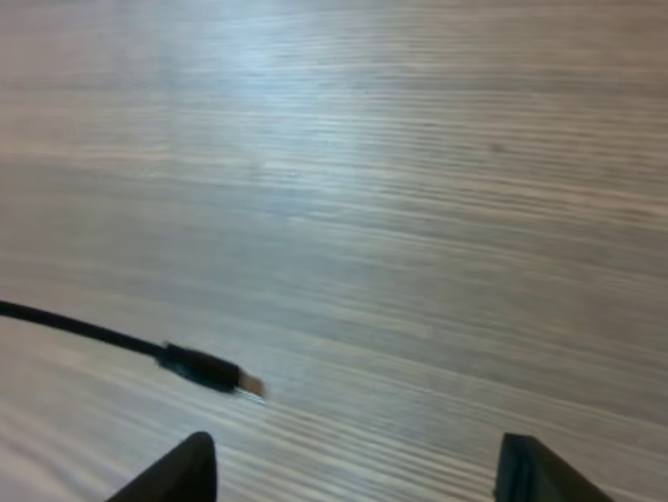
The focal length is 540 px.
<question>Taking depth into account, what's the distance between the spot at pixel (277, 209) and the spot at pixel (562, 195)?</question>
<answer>Roughly 14.7 cm.</answer>
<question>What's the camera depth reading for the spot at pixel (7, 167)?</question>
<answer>It's about 40.7 cm away.</answer>
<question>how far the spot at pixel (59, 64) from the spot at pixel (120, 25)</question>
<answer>roughly 6.2 cm</answer>
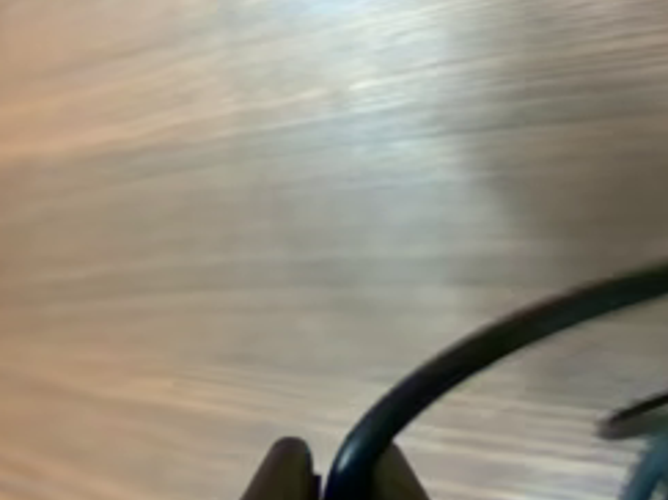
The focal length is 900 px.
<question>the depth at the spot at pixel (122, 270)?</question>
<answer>The depth is 52.2 cm.</answer>
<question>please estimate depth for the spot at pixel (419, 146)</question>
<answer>Roughly 37.9 cm.</answer>
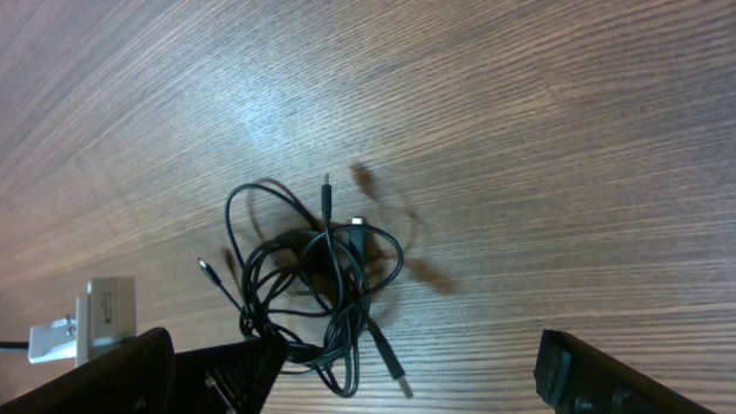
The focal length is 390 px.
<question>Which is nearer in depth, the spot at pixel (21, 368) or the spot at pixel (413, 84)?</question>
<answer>It's the spot at pixel (413, 84).</answer>
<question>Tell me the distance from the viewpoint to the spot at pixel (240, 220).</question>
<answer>Depth: 30.7 cm.</answer>
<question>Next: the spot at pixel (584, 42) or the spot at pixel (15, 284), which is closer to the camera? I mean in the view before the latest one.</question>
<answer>The spot at pixel (584, 42).</answer>
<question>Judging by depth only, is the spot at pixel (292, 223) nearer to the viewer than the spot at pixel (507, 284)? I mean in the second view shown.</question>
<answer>no</answer>
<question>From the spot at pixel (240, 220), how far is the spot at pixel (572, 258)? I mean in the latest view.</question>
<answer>approx 23.6 cm</answer>
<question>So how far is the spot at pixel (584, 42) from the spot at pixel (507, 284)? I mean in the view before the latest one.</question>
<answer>Around 10.2 cm.</answer>
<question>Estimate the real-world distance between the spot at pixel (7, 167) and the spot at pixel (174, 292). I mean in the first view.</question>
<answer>Around 17.3 cm, point to point.</answer>
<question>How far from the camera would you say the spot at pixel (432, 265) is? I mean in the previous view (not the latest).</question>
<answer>It's 38.7 cm away.</answer>
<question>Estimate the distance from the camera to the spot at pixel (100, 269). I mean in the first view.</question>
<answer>37.5 cm, roughly.</answer>
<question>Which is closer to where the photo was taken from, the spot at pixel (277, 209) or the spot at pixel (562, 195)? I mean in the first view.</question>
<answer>It looks like the spot at pixel (562, 195) is nearer.</answer>
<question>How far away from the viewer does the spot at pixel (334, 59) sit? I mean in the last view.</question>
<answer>23.1 cm.</answer>
